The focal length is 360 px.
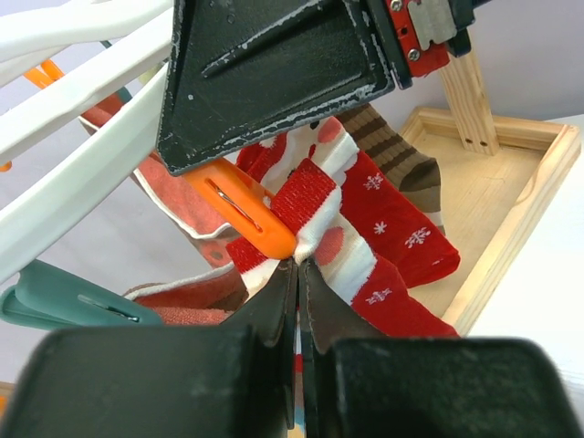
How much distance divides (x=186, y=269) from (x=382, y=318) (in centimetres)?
51.0

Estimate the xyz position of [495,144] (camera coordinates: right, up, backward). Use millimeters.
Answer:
(281, 106, -500)

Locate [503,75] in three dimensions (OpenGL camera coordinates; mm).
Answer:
(284, 198, -484)

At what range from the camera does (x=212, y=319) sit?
159 mm

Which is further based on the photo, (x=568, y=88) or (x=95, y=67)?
(x=568, y=88)

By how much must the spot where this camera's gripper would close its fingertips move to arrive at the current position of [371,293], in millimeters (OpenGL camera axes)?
(36, -17, -27)

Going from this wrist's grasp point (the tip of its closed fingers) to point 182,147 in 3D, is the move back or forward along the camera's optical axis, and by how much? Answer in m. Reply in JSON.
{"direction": "back", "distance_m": 0.031}

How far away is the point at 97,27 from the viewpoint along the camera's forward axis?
0.679 ft

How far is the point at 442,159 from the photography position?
55.7cm

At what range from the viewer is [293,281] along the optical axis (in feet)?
0.373

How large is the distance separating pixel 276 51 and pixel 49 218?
0.278 ft

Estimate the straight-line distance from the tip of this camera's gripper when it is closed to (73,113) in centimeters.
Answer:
12.3

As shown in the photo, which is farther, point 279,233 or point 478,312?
point 478,312

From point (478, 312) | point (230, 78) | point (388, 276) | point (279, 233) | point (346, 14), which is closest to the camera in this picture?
point (346, 14)

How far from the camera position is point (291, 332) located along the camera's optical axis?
0.257 ft

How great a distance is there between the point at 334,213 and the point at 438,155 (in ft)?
1.575

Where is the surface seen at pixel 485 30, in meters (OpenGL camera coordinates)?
(0.240, 0.239, -0.446)

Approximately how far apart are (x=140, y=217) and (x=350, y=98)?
54.5 cm

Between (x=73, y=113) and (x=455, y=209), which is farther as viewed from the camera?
(x=455, y=209)

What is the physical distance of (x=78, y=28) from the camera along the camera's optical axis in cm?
20.3

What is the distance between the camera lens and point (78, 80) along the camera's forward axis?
158mm

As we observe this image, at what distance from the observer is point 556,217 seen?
0.426 metres

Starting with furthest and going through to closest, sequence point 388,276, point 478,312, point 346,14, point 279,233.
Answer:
point 478,312 → point 388,276 → point 279,233 → point 346,14

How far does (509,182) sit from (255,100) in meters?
0.477

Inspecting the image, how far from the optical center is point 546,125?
17.38 inches

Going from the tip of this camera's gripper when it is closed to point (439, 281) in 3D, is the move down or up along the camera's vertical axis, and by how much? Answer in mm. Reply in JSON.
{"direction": "down", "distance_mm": 62}

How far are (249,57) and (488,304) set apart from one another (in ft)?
1.405
